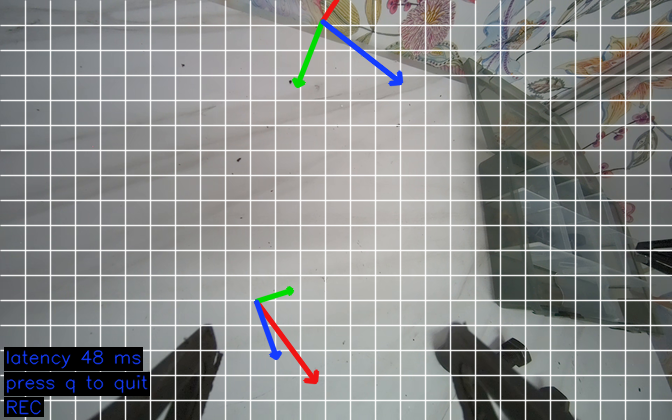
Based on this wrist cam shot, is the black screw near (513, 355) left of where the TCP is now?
No.
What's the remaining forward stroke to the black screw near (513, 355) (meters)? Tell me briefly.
Around 0.093 m to go.
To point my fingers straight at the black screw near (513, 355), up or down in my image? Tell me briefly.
Down, in its own frame.
